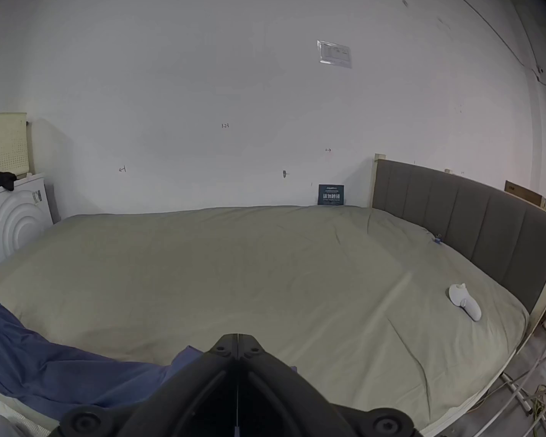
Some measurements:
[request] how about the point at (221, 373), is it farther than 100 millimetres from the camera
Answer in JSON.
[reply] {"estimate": false}
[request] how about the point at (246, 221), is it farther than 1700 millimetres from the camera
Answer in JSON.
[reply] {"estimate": false}
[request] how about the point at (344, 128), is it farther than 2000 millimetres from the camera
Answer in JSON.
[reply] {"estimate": false}
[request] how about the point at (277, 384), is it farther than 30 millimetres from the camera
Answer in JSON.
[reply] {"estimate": true}
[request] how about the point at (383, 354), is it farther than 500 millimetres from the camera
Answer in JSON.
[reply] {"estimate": false}
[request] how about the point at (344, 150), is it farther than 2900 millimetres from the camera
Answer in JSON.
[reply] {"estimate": false}
